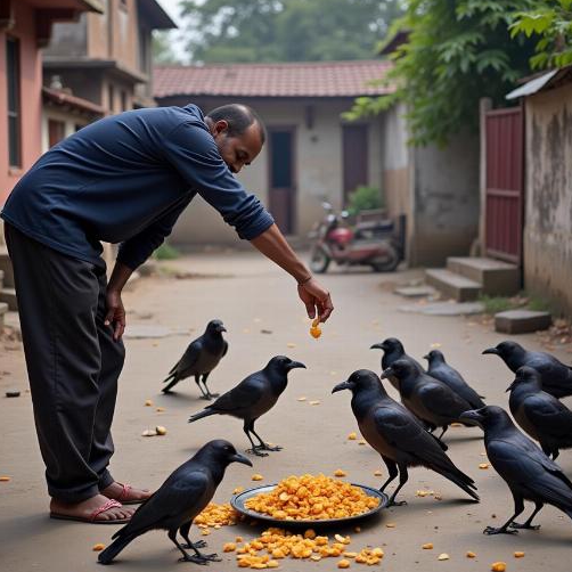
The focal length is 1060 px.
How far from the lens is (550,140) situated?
12718 mm

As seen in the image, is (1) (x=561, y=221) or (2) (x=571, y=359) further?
(1) (x=561, y=221)

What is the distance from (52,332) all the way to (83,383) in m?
0.27

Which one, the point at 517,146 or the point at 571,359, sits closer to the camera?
the point at 571,359

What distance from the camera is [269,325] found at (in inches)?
505

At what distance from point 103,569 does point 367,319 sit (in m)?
9.09

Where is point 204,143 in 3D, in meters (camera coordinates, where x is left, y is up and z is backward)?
(0.37, 0.64, -4.75)

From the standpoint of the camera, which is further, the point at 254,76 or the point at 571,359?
the point at 254,76

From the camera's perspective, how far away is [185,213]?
27.2 m

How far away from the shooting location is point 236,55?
1652 inches

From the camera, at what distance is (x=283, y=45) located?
4298cm

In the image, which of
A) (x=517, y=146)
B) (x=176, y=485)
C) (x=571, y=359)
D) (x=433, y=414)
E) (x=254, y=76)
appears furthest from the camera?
(x=254, y=76)

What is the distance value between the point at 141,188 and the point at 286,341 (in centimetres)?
666

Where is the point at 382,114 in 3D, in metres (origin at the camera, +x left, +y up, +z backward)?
(-2.46, 4.38, -26.93)

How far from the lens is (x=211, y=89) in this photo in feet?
88.8

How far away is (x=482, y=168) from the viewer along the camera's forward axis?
16.6m

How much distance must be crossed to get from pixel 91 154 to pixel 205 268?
56.5 ft

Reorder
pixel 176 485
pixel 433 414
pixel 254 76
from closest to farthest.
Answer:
pixel 176 485 < pixel 433 414 < pixel 254 76

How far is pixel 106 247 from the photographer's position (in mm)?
18316

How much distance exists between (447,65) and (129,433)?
11.1 metres

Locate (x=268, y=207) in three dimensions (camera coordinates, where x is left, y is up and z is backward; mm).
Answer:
(466, 2062, -27914)

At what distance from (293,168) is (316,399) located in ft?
66.6

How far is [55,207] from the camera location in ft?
15.7
